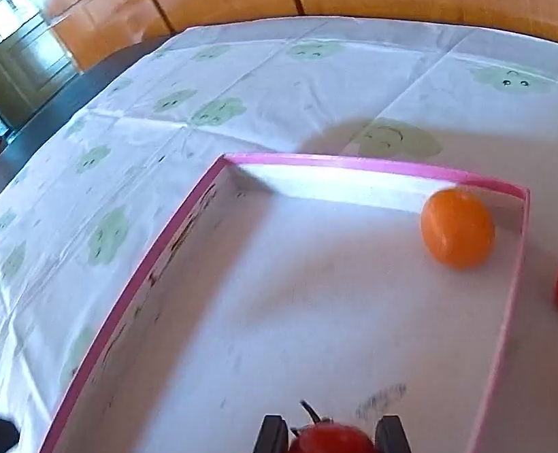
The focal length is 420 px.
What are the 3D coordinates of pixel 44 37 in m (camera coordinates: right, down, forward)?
(-2.315, -1.973, 3.367)

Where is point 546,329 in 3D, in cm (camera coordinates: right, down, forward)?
(11.8, 4.1, 15.4)

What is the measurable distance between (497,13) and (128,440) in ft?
1.55

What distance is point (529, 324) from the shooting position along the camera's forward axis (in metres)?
0.16

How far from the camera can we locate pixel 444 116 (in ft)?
0.89

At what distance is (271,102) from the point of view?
1.181 feet

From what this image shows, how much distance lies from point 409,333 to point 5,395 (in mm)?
303

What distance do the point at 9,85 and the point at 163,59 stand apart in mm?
3823

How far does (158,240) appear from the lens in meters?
0.23

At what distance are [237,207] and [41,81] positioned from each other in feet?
14.01

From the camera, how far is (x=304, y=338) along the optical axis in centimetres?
19.1

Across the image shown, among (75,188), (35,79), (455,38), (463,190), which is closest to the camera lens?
(463,190)

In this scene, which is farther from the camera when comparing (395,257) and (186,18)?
(186,18)

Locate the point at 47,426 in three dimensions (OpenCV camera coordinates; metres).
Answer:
(-0.156, 0.118, 0.219)

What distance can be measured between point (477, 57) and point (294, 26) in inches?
9.87

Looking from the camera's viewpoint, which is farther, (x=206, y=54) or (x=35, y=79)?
(x=35, y=79)

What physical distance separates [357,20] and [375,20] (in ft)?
0.07

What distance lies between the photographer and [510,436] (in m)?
0.13

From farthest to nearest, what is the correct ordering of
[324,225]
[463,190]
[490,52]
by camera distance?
1. [490,52]
2. [324,225]
3. [463,190]

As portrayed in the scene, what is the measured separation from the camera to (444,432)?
0.14 meters

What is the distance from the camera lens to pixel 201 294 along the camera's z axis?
0.764 feet

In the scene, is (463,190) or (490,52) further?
(490,52)

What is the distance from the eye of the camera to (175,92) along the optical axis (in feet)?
1.57
